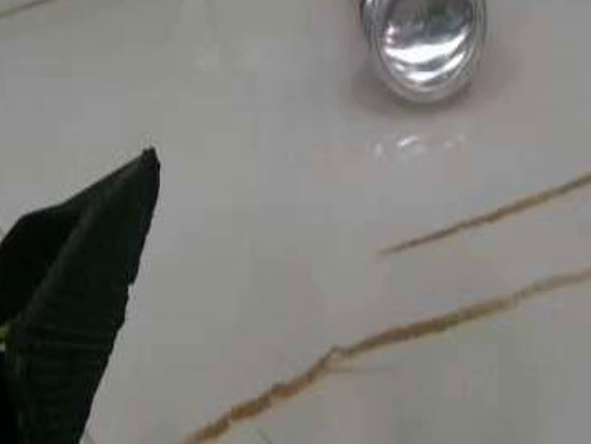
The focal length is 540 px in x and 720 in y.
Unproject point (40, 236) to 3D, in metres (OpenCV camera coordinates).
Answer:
(-0.042, 0.002, 0.092)

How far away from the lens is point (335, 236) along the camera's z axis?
0.22m

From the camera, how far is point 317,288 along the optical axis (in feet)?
0.69

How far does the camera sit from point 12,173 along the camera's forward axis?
0.28 m

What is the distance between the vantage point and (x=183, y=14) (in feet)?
1.07

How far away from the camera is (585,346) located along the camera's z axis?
179 millimetres

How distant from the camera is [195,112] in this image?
277 mm

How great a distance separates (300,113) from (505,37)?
110mm

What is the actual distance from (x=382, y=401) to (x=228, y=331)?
62 mm

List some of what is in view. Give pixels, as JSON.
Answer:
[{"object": "shiny silver foil cup", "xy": [425, 24]}]

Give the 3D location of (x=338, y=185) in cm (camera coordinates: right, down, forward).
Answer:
(1.9, -1.3, 23.6)

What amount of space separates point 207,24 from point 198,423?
0.621 feet

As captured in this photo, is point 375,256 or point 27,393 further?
point 375,256

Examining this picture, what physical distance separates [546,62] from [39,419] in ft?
0.81

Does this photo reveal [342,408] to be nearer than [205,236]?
Yes

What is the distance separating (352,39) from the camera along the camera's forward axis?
0.942 ft

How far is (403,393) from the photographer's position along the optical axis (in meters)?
0.18

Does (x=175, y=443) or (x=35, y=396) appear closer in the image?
(x=35, y=396)
